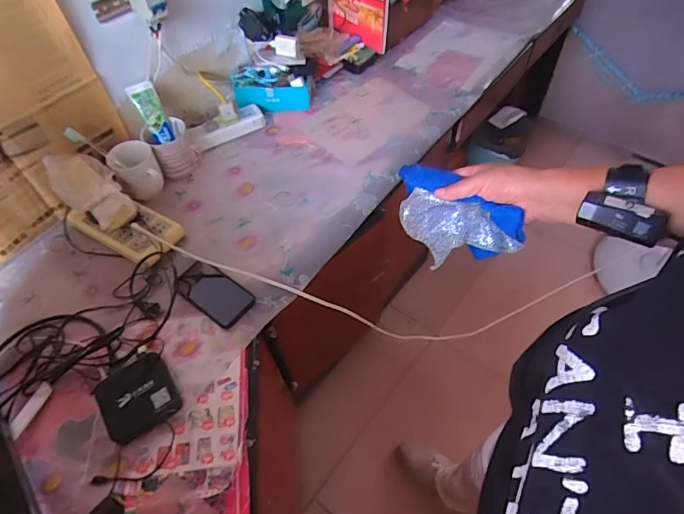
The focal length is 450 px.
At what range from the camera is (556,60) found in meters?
1.533

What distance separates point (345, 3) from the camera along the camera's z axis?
93.9 centimetres

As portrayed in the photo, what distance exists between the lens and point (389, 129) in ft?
3.067

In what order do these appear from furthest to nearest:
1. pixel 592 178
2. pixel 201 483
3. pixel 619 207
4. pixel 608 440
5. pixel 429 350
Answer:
1. pixel 429 350
2. pixel 201 483
3. pixel 592 178
4. pixel 619 207
5. pixel 608 440

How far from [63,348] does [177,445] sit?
25.5cm

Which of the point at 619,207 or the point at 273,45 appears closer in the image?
the point at 619,207

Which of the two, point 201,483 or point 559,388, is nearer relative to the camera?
point 559,388

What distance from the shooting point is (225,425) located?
0.631m

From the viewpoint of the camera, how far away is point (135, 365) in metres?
0.662

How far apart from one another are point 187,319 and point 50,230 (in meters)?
0.350

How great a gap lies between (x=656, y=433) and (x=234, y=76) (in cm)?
94.0

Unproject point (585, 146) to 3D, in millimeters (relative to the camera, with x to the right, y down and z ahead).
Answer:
(911, -412, 1683)

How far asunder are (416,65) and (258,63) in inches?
14.31

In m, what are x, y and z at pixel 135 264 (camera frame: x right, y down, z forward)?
(-0.357, 0.012, 0.776)

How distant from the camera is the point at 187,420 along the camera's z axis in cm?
63.7

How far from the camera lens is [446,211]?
1.900ft

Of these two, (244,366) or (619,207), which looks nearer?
(619,207)

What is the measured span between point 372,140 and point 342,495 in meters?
0.922

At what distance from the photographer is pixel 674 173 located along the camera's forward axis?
0.421 metres

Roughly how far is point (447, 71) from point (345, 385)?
2.809 ft

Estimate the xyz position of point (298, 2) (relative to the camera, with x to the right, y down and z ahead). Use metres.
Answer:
(-0.084, -0.496, 0.878)

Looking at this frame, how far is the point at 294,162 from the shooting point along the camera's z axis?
902mm

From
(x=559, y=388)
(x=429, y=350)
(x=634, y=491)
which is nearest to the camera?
(x=634, y=491)
